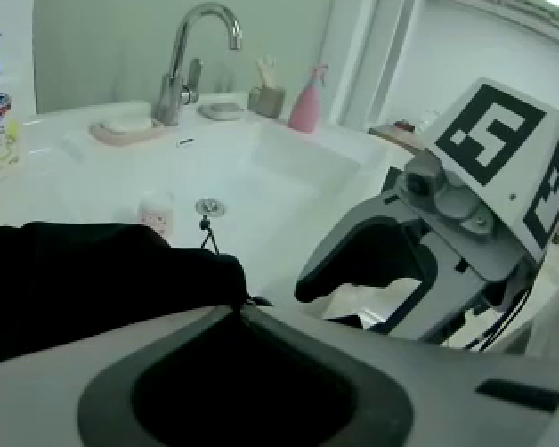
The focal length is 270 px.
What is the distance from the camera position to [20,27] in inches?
8.62

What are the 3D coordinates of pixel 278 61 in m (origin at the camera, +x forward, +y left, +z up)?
(1.125, -0.015, 0.753)

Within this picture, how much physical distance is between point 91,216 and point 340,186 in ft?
1.889

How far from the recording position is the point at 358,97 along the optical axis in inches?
95.32

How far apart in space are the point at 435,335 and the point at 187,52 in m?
0.861

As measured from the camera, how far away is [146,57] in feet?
1.873

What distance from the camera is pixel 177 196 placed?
554mm

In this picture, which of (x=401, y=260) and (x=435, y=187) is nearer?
(x=435, y=187)

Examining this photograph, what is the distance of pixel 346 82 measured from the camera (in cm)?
162.4

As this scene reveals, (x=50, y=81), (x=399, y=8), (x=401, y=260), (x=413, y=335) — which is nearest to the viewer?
(x=413, y=335)

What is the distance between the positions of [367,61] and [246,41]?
6.107 feet

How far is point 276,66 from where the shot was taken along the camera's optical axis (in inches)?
44.56

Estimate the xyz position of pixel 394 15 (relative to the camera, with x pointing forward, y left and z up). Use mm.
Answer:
(1949, -1114, 1809)

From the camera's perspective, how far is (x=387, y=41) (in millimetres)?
2095

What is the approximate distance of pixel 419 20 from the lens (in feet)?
10.200

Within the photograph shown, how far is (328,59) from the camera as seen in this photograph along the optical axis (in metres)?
1.477

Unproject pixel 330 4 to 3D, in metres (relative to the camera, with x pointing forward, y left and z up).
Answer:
(1.272, -0.345, 1.254)

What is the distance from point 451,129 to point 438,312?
110 millimetres

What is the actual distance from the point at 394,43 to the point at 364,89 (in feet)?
3.267

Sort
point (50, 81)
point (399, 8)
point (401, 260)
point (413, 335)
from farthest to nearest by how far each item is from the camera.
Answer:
point (399, 8) → point (50, 81) → point (401, 260) → point (413, 335)

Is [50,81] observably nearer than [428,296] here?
No

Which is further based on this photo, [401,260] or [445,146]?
[401,260]

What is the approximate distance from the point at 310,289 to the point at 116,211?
37.8 cm
